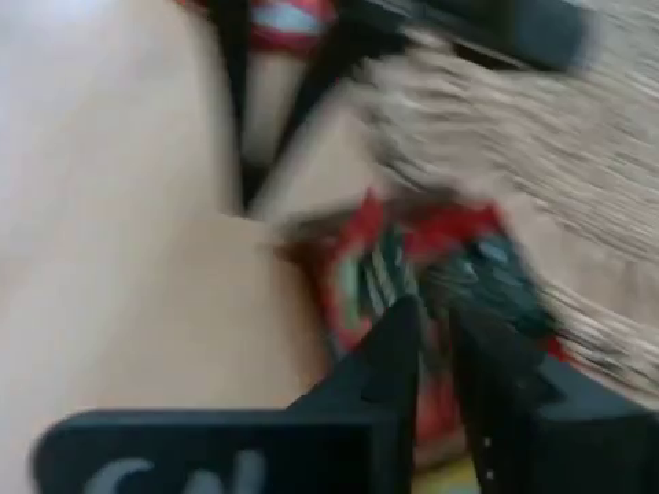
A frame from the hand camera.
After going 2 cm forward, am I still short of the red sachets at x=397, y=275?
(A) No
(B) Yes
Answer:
(B) Yes
